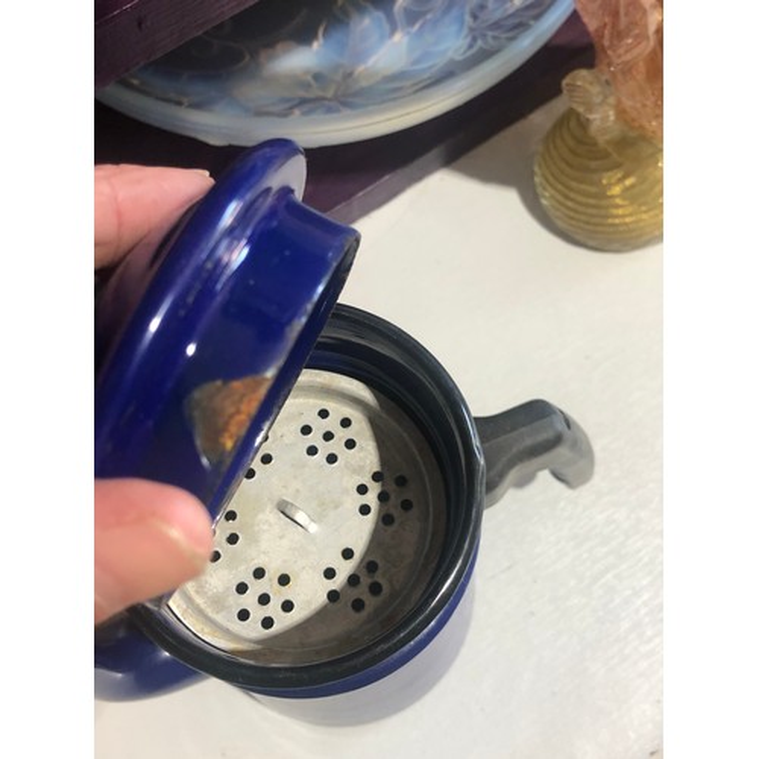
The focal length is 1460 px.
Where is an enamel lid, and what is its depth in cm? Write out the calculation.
Pixel: (216, 328)
Edge pixels: (140, 474), (301, 152)
Size in the image = √((301 - 140)² + (474 - 152)²) = 360 px
True size ≈ 8.5 cm
Distance = focal length · true size / size in the image = 1460 · 8.5 / 360 = 34.5 cm
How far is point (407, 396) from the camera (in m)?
0.446
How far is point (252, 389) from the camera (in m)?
0.348
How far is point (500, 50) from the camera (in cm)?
51.0
